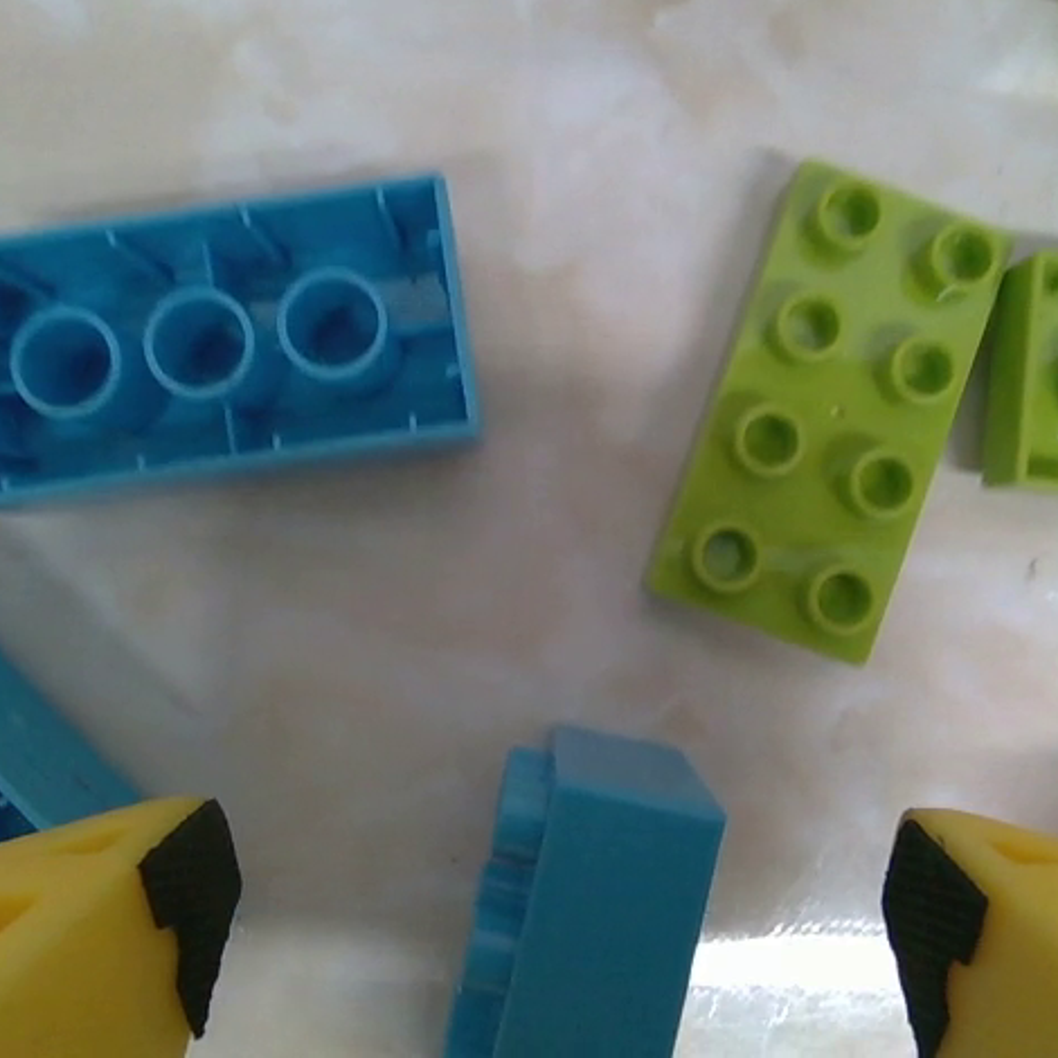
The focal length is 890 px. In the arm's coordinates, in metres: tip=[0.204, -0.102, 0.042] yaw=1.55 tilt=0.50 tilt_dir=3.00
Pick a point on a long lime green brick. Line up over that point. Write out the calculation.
Long lime green brick: at (867, 309)
Where the gripper would land: (557, 847)
Gap right in the image ≈ 0.043 m
Gap up in the image ≈ 0.065 m
Image right, in the arm's axes = (cos(yaw), sin(yaw)) = (cos(1.55), sin(1.55)) = (0.021, 1.000)
Image up, in the arm's axes = (-sin(yaw), cos(yaw)) = (-1.000, 0.021)
Move = gap right · image right + gap up · image up = 0.043 · (0.021, 1.000) + 0.065 · (-1.000, 0.021) = (-0.064, 0.044) m
Target = tip + move = (0.204, -0.102) + (-0.064, 0.044) = (0.140, -0.058) m
Length of the move = √((-0.064)² + 0.044²) = 0.078 m
Lined up already (within 0.02 m)? 0.078 ≥ 0.02, so no
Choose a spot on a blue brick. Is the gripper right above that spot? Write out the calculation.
Blue brick: at (156, 377)
Where the gripper would land: (557, 847)
Gap right in the image ≈ -0.051 m
Gap up in the image ≈ 0.054 m
Image right, in the arm's axes = (cos(yaw), sin(yaw)) = (cos(1.55), sin(1.55)) = (0.021, 1.000)
Image up, in the arm's axes = (-sin(yaw), cos(yaw)) = (-1.000, 0.021)
Move = gap right · image right + gap up · image up = -0.051 · (0.021, 1.000) + 0.054 · (-1.000, 0.021) = (-0.055, -0.050) m
Target = tip + move = (0.204, -0.102) + (-0.055, -0.050) = (0.149, -0.152) m
Length of the move = √((-0.055)² + (-0.050)²) = 0.074 m
Lined up (within 0.02 m)? 0.074 ≥ 0.02, so no
